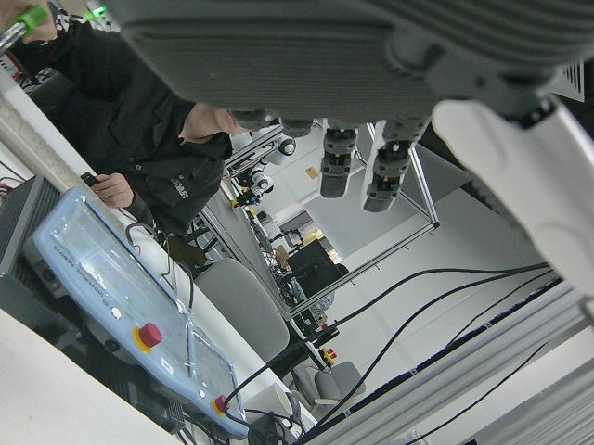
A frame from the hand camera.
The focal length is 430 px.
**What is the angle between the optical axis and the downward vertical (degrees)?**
88°

